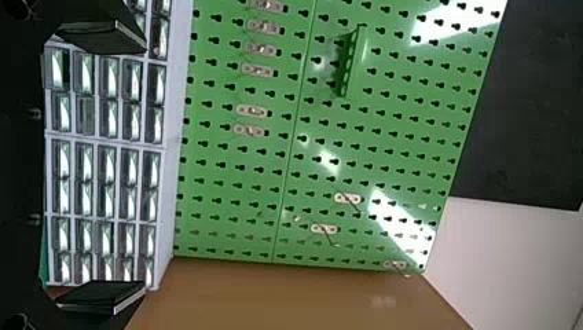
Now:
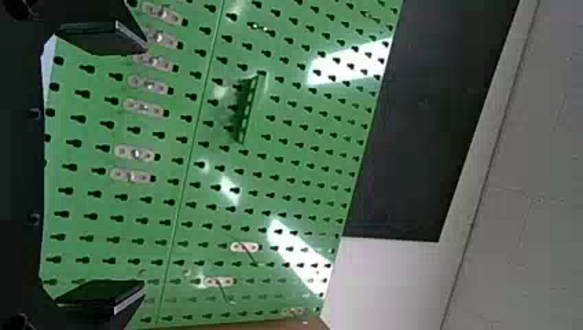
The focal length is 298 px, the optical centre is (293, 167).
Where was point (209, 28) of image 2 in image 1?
out of view
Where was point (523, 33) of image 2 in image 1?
out of view
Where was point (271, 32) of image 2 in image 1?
out of view
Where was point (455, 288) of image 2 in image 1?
out of view
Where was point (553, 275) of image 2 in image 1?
out of view
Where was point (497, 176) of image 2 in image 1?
out of view
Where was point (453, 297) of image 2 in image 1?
out of view
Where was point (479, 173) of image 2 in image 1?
out of view
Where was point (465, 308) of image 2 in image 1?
out of view
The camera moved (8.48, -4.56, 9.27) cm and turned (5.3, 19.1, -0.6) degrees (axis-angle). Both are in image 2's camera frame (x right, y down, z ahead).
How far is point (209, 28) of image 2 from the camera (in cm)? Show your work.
Match in image 1: out of view, so can't triangulate
Estimated depth ≈ 69.1 cm
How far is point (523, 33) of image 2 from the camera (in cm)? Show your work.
Match in image 1: out of view, so can't triangulate
Estimated depth ≈ 142.3 cm
